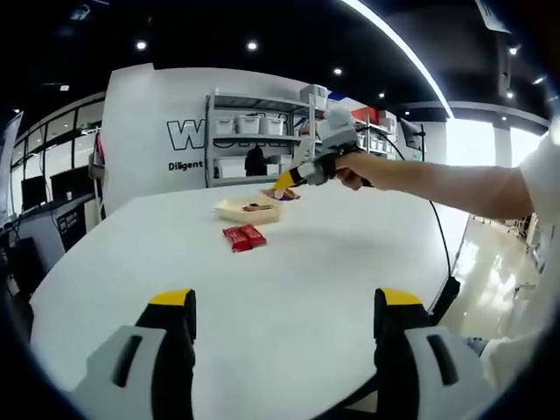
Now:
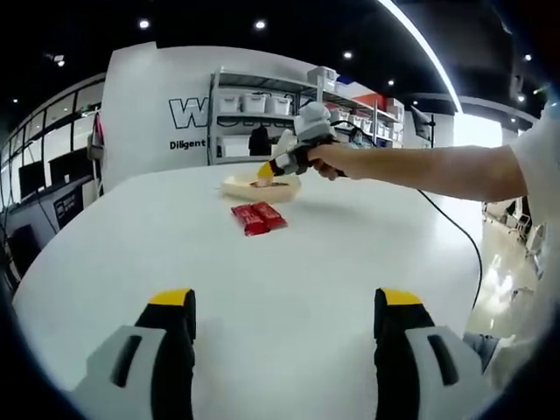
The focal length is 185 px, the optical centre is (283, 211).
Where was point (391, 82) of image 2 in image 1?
[382, 95]
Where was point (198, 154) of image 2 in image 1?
[196, 175]
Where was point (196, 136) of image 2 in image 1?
[194, 157]
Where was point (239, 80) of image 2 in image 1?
[233, 102]
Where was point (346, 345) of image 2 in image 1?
[297, 333]
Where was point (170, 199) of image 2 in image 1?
[171, 222]
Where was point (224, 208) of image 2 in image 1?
[217, 230]
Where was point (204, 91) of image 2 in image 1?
[200, 113]
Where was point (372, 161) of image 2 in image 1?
moved
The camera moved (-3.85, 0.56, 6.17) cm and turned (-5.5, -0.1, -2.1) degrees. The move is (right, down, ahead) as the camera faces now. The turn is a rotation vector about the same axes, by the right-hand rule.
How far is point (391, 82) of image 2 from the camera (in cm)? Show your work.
Match in image 1: (382, 95)
Lens distortion: too large to triangulate
Depth by eye ≈ 279.7 cm
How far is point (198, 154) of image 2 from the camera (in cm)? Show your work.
Match in image 1: (196, 175)
Lens distortion: too large to triangulate
Depth by eye ≈ 225.7 cm
